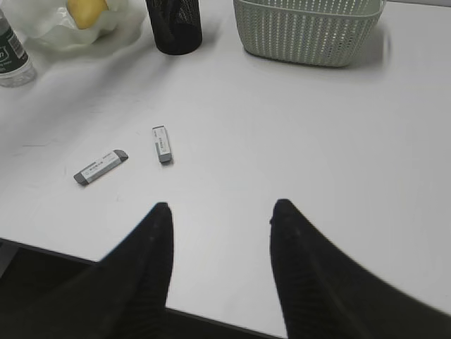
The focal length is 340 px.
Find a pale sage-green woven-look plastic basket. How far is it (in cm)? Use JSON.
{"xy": [313, 32], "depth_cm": 43.8}
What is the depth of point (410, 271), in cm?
31.1
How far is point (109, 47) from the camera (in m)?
0.533
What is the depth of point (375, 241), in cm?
32.9
